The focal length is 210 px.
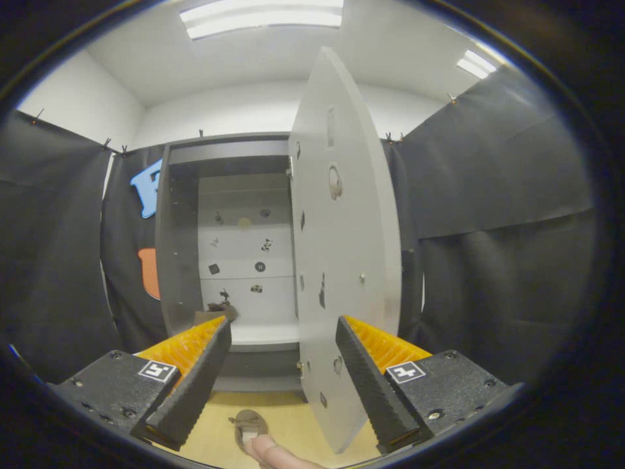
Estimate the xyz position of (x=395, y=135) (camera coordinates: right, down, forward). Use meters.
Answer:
(0.611, -0.800, 1.282)

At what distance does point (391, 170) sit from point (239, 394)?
1485mm

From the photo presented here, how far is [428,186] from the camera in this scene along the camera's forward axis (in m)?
1.053

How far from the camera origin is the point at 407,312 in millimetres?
1081

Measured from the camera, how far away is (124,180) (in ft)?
2.775

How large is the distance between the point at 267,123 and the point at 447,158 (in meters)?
1.214

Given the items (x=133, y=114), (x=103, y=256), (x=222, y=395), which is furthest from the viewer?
(x=133, y=114)

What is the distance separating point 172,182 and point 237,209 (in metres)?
0.291

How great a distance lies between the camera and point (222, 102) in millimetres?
1325

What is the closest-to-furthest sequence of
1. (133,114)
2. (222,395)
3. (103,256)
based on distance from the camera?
(222,395) → (103,256) → (133,114)

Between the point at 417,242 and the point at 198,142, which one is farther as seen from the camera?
the point at 417,242

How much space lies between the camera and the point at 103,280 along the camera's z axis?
0.710 meters

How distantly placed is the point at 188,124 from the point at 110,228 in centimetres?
109.2

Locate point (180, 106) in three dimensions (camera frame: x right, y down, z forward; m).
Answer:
(-1.104, -1.341, 1.284)

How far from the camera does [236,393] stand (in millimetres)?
500

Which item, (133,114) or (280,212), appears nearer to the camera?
(280,212)

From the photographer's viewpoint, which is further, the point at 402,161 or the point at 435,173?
the point at 402,161

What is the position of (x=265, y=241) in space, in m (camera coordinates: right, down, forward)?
(-0.168, 0.028, 0.760)

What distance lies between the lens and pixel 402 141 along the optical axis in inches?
47.21

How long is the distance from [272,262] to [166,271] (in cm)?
38.2

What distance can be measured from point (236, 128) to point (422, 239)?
148.8 centimetres

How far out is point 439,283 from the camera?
989 mm

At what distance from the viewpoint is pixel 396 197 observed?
3.844 feet
